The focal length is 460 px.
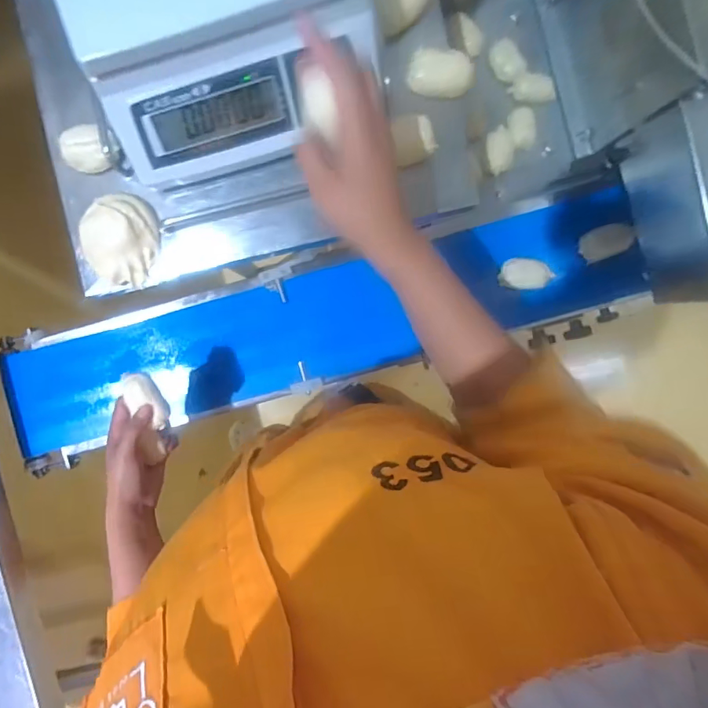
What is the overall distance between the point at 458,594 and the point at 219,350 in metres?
0.529

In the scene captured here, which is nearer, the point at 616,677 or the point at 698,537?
the point at 616,677

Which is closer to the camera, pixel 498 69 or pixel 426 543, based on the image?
pixel 426 543

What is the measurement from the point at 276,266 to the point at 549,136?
0.437m

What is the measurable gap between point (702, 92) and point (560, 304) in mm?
268

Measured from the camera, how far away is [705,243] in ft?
1.695

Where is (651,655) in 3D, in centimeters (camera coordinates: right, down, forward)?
(7.7, 8.0, 13.5)

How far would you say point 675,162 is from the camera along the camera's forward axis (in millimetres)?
522

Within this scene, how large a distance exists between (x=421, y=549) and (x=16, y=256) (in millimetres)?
1663

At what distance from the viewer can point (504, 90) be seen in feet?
2.298

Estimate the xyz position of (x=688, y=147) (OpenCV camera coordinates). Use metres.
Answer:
(0.322, -0.202, 0.503)

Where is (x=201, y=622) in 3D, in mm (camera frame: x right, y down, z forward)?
(-77, 133, 222)

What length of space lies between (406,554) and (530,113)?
68.7 centimetres

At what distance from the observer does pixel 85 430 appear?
66.0cm

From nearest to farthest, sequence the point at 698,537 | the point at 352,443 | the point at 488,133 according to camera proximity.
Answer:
1. the point at 698,537
2. the point at 352,443
3. the point at 488,133

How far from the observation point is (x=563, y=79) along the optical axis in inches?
28.40

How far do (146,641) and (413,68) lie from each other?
1.696 ft

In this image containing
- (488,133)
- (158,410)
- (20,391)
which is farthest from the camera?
(488,133)

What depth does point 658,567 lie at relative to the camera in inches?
7.50

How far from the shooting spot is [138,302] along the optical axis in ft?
2.112

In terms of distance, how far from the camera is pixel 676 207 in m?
0.538

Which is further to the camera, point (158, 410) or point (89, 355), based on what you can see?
point (89, 355)

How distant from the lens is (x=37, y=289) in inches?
52.86
